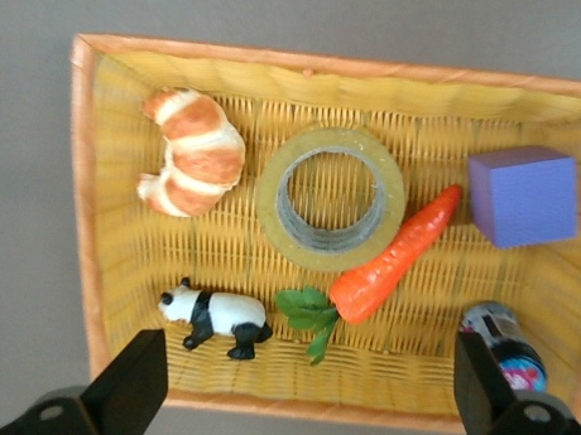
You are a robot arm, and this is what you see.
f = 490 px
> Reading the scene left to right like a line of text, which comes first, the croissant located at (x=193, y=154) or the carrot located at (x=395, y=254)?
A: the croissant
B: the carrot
A
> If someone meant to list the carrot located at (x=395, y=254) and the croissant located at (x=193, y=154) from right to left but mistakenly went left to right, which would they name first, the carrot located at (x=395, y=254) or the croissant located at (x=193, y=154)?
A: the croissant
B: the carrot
A
